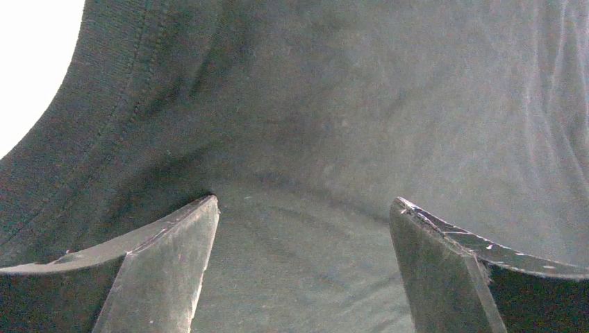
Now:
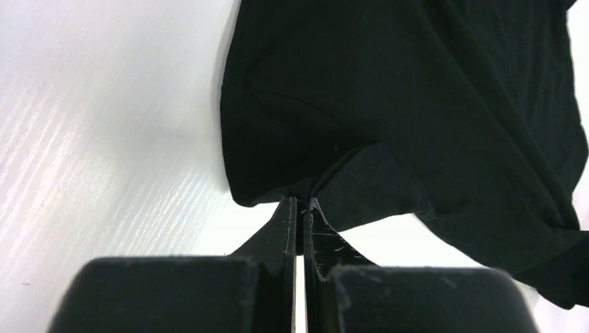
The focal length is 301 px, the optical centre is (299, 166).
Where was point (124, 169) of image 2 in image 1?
out of view
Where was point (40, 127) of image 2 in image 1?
out of view
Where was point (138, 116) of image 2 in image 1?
out of view
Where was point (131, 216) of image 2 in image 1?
out of view
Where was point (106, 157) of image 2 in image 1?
out of view
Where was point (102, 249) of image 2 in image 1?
out of view
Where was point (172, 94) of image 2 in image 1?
out of view
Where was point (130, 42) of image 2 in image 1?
out of view
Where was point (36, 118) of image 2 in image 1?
out of view
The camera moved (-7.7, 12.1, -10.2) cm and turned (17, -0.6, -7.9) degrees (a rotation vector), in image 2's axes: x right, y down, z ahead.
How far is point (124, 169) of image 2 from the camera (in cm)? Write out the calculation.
Same point in image 1: out of view, so can't triangulate
Depth by eye ~ 18.3 cm
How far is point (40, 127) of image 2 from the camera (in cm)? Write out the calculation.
Same point in image 1: out of view, so can't triangulate
Depth by eye ~ 16.1 cm
